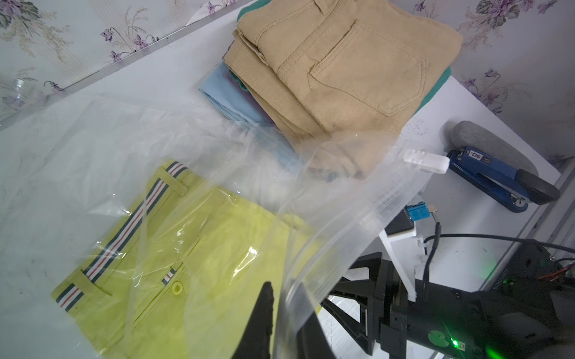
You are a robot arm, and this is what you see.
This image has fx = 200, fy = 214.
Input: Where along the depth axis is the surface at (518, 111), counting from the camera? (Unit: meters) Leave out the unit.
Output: 0.448
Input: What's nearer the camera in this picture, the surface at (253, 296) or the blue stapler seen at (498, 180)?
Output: surface at (253, 296)
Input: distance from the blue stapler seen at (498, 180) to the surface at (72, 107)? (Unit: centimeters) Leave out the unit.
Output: 77.3
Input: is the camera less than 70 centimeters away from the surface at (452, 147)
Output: Yes.
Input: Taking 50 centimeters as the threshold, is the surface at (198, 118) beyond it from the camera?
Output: No.
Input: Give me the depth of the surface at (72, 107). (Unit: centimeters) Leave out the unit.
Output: 36.7
